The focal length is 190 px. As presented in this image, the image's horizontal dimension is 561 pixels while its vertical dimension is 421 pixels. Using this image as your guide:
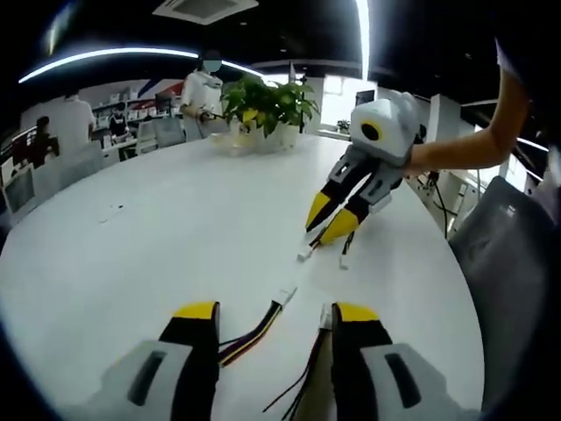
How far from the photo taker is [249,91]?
539 millimetres

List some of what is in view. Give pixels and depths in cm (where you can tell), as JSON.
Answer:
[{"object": "white counter", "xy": [157, 229], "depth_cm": 21.8}, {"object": "multicoloured cable", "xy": [255, 331]}]

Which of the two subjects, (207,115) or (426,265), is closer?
(426,265)

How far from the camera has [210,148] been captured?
754mm

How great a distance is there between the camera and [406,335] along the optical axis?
0.354ft

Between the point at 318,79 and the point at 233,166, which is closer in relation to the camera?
the point at 233,166

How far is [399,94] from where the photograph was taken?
0.459 ft

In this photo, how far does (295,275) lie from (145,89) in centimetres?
639.9

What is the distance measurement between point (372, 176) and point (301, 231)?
11.7 cm

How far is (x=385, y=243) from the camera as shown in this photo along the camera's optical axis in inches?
8.89

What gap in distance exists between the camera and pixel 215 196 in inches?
12.41

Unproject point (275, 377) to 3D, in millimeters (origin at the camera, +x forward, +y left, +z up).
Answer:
(88, 2, -104)

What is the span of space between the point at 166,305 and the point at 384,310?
0.195 m

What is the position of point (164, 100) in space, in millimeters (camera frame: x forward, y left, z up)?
(2830, 2492, 2577)

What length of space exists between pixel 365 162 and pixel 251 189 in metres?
0.216

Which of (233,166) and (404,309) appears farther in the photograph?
(233,166)

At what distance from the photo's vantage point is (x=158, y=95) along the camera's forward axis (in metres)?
2.657

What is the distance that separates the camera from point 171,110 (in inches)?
127.12
